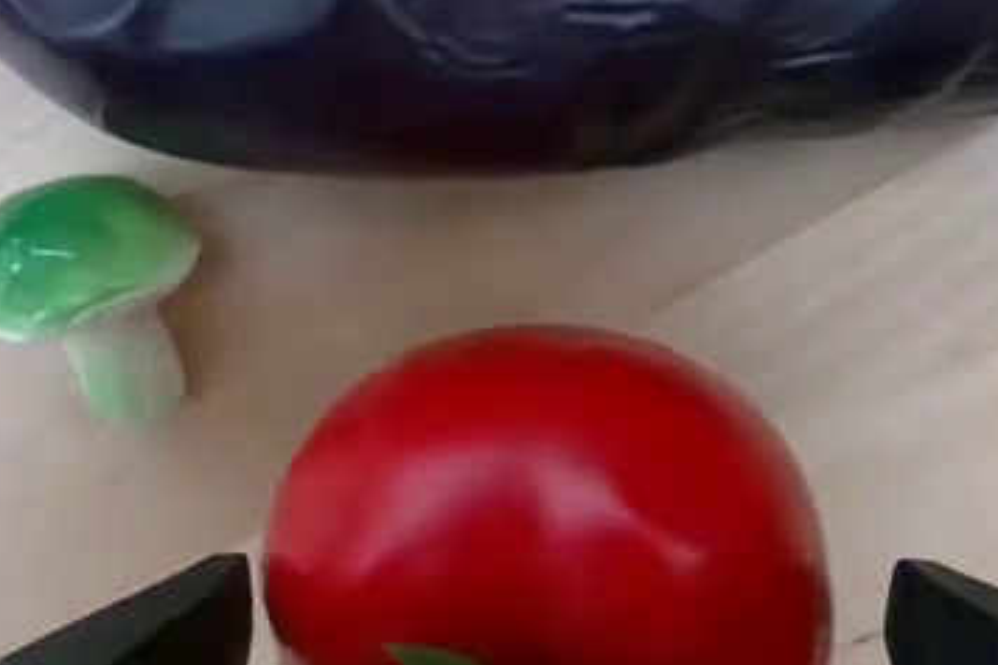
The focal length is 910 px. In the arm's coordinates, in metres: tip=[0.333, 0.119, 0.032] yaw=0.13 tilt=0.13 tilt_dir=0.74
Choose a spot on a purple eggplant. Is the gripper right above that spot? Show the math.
Purple eggplant: at (564, 37)
Going straight down, the gripper lands at: (541, 597)
Gap right in the image ≈ 0.002 m
Gap up in the image ≈ 0.063 m
Image right, in the arm's axes = (cos(yaw), sin(yaw)) = (cos(0.13), sin(0.13)) = (0.992, 0.130)
Image up, in the arm's axes = (-sin(yaw), cos(yaw)) = (-0.130, 0.992)
Move = gap right · image right + gap up · image up = 0.002 · (0.992, 0.130) + 0.063 · (-0.130, 0.992) = (-0.006, 0.063) m
Target = tip + move = (0.333, 0.119) + (-0.006, 0.063) = (0.327, 0.182) m
Length of the move = √((-0.006)² + 0.063²) = 0.063 m
Lined up (within 0.02 m)? 0.063 ≥ 0.02, so no
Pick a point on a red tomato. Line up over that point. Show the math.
Red tomato: at (531, 585)
Going straight down, the gripper lands at: (541, 597)
Gap right in the image ≈ -0.003 m
Gap up in the image ≈ 0.006 m
Image right, in the arm's axes = (cos(yaw), sin(yaw)) = (cos(0.13), sin(0.13)) = (0.992, 0.130)
Image up, in the arm's axes = (-sin(yaw), cos(yaw)) = (-0.130, 0.992)
Move = gap right · image right + gap up · image up = -0.003 · (0.992, 0.130) + 0.006 · (-0.130, 0.992) = (-0.004, 0.006) m
Target = tip + move = (0.333, 0.119) + (-0.004, 0.006) = (0.329, 0.125) m
Length of the move = √((-0.004)² + 0.006²) = 0.007 m
Lined up before moving (within 0.02 m)? 0.007 < 0.02, so yes
